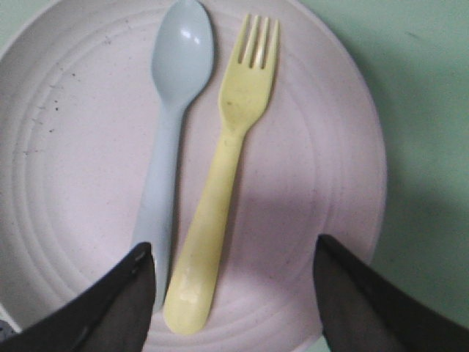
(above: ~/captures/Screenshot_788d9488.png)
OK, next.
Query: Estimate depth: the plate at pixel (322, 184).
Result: 181 millimetres.
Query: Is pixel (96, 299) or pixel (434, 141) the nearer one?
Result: Pixel (96, 299).
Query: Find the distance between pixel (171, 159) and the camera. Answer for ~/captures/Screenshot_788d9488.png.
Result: 181 millimetres.
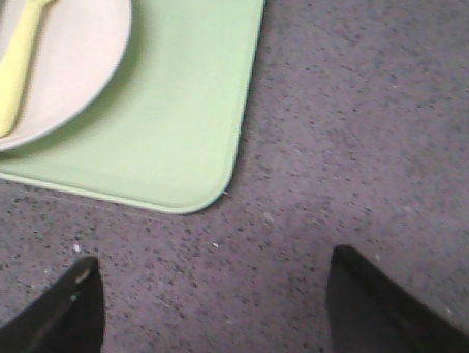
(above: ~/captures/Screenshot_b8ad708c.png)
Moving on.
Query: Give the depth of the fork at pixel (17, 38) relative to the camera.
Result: 338 millimetres.
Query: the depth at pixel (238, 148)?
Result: 331 millimetres.
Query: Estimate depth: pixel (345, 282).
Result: 102 millimetres.
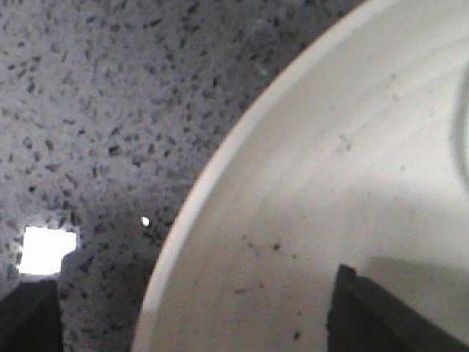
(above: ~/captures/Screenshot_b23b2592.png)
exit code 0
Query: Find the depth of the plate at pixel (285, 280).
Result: 131 millimetres.
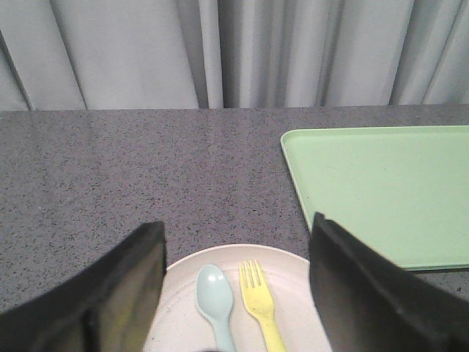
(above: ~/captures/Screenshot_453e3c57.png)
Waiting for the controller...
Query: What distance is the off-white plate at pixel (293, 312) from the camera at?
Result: 318 millimetres.
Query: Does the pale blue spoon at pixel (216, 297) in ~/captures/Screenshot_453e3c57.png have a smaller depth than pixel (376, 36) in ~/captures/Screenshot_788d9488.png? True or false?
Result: False.
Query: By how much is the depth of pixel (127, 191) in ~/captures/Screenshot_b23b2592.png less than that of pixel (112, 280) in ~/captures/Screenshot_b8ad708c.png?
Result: 167 millimetres.
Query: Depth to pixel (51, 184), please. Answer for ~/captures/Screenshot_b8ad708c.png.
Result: 301 millimetres.
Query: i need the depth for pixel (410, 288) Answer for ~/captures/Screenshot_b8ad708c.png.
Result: 307 millimetres.
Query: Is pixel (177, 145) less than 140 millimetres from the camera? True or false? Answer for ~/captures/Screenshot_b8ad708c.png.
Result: False.
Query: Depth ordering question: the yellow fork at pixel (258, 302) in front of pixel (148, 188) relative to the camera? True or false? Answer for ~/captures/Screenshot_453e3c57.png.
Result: True.
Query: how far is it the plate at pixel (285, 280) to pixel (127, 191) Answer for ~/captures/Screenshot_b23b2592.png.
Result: 41 millimetres.
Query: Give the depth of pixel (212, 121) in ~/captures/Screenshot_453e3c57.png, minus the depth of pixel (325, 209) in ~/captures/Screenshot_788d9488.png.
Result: 424 millimetres.
